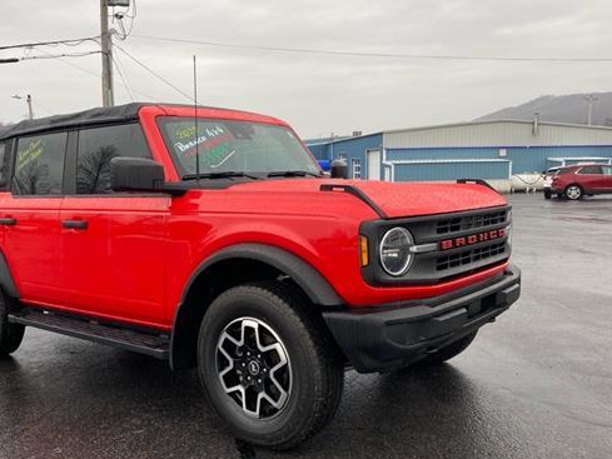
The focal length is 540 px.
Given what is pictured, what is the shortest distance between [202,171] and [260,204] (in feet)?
2.38

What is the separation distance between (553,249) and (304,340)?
9.47m

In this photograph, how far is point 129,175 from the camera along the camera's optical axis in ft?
9.54

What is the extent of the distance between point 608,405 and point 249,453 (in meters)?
2.33

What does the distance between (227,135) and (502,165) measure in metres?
34.9

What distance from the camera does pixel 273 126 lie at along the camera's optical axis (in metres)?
4.49

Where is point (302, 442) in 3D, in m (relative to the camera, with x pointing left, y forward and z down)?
(0.02, 2.84, 1.12)

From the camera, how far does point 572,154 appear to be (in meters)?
37.1

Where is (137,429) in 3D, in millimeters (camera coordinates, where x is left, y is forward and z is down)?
(1034, 3239, 1226)

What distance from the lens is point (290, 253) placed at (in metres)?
2.82

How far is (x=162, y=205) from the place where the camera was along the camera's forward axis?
3313 millimetres

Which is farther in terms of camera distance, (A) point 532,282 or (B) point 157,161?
(A) point 532,282

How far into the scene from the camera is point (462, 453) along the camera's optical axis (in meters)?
2.95

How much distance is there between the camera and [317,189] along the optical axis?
9.62 ft

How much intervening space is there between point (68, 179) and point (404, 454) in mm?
2997

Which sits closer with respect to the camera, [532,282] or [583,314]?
[583,314]

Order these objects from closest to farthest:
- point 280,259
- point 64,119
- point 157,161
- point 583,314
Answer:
1. point 280,259
2. point 157,161
3. point 64,119
4. point 583,314

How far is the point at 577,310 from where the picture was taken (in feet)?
19.9

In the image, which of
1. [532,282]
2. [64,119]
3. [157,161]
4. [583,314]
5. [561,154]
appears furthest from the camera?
[561,154]

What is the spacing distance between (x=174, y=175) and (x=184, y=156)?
201 millimetres

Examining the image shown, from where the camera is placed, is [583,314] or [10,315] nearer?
[10,315]

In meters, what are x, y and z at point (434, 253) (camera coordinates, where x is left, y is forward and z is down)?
(-0.67, 2.87, 0.12)

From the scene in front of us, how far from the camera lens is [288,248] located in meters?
2.82
